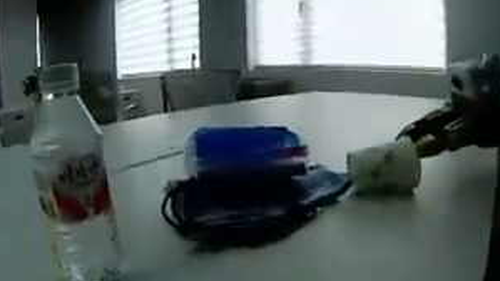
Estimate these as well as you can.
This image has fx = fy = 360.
### If you cut the photo vertically between the blue plastic packet @ [246, 149] and the paper cup @ [385, 166], would the paper cup @ [385, 166] be on the left-hand piece?
A) yes
B) no
B)

### Suppose the frame were flipped horizontally; would the blue plastic packet @ [246, 149] then be leftward of the paper cup @ [385, 166]?
A) no
B) yes
A)

